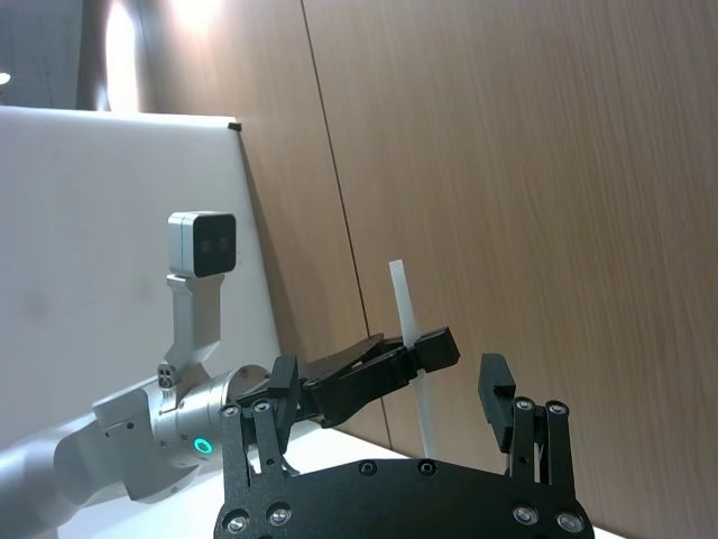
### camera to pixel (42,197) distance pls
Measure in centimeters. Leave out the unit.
74.2

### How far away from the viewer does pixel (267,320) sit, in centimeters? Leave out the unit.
97.0

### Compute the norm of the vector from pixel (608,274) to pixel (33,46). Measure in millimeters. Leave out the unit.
3894

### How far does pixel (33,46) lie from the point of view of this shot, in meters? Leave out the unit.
2.990

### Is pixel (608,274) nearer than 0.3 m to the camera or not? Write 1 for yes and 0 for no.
0

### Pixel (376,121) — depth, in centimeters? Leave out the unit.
60.9

